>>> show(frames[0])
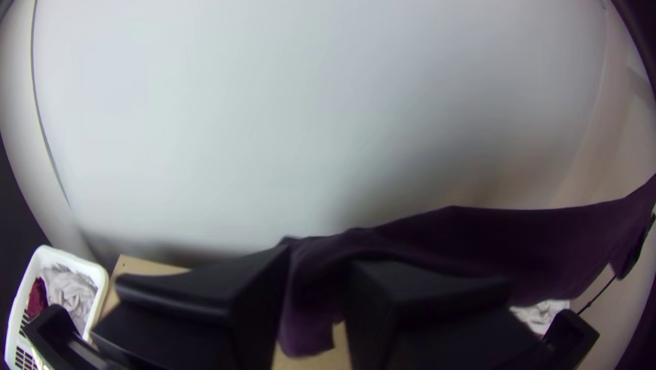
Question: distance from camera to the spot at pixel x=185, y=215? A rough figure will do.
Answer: approximately 51 cm

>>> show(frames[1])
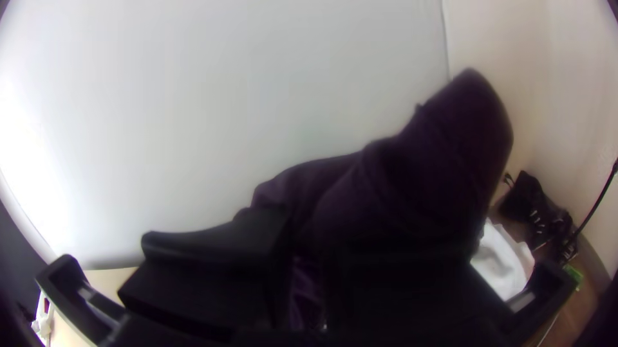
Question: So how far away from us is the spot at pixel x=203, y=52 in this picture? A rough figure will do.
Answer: approximately 33 cm

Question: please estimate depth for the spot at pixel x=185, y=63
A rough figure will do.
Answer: approximately 32 cm

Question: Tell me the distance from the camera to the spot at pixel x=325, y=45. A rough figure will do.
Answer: approximately 37 cm

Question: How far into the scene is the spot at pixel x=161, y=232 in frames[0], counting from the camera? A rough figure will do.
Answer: approximately 54 cm

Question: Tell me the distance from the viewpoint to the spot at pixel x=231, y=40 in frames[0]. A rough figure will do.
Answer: approximately 31 cm

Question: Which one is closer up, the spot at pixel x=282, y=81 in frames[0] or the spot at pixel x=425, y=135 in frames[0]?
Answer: the spot at pixel x=282, y=81 in frames[0]

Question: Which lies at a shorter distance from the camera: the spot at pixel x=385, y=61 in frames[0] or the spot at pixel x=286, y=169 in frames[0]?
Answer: the spot at pixel x=385, y=61 in frames[0]

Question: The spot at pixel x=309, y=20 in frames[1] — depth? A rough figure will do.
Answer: approximately 35 cm

